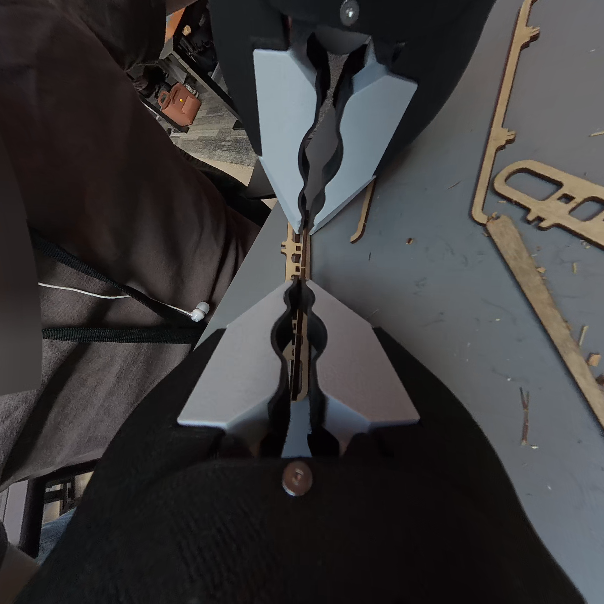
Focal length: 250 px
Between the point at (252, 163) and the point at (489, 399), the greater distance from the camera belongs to the point at (252, 163).
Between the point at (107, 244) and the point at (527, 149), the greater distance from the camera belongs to the point at (107, 244).
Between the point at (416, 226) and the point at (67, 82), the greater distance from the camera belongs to the point at (67, 82).
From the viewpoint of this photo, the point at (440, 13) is 77 mm away.
